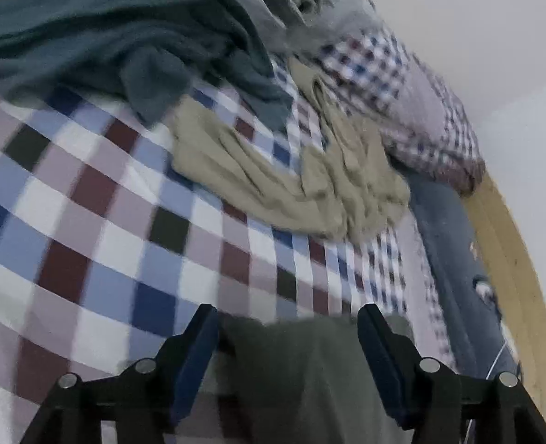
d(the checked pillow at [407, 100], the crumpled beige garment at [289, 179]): 61.5 cm
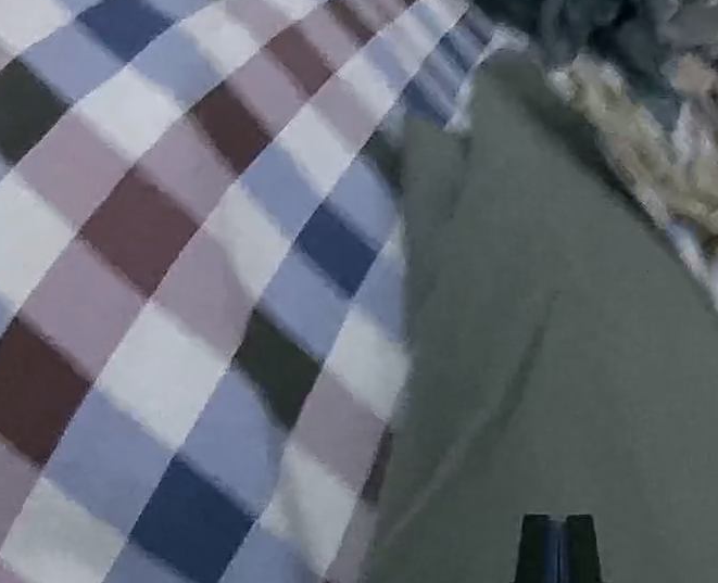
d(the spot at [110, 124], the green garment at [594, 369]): 19.5 cm
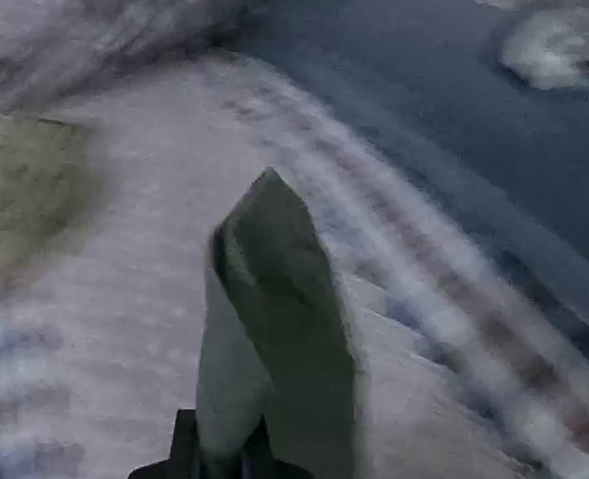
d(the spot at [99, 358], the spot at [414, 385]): 20.1 cm
